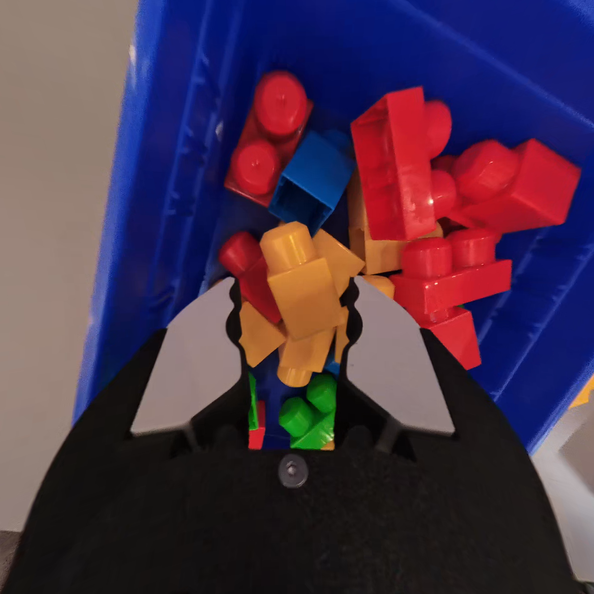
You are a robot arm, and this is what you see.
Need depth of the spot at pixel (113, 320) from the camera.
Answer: Around 8.9 cm.
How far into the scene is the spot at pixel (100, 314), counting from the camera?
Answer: Estimated at 8.1 cm.
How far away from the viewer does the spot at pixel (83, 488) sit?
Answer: It's 5.0 cm away.
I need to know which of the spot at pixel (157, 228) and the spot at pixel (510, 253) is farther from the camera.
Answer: I think the spot at pixel (510, 253).
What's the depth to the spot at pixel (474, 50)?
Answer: That's 9.5 cm.
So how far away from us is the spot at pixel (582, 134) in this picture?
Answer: Depth: 11.4 cm.
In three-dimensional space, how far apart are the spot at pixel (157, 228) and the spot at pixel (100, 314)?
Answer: Somewhere around 3.7 cm.
